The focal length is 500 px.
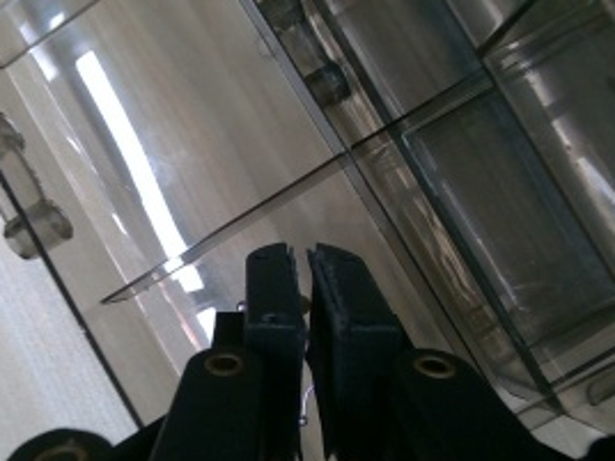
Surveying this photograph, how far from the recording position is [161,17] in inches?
6.29

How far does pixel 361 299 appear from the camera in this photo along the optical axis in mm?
77

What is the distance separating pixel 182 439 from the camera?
5.2 centimetres

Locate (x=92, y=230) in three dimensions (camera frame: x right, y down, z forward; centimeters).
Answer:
(-6.9, 0.0, 15.3)

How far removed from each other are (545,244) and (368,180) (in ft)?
0.189

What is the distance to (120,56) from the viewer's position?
158 millimetres

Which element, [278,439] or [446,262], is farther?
[446,262]

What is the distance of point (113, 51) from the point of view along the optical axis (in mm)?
158

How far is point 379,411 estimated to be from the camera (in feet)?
0.237

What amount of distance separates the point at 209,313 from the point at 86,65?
9.0 cm

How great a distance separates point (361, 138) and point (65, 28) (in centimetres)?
10.3

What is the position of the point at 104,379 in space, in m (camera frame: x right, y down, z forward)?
(-0.064, 0.047, 0.149)

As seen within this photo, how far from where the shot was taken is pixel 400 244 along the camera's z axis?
0.160 meters

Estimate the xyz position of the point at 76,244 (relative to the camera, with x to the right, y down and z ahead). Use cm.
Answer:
(-7.4, 0.4, 15.2)

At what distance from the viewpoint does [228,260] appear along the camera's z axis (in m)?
0.155

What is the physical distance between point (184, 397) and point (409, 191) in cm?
11.7

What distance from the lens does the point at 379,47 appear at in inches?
6.47

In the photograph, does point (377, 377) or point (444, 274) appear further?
point (444, 274)

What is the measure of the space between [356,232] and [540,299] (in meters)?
0.060

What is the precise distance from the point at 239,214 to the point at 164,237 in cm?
2.5

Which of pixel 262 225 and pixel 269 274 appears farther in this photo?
pixel 262 225
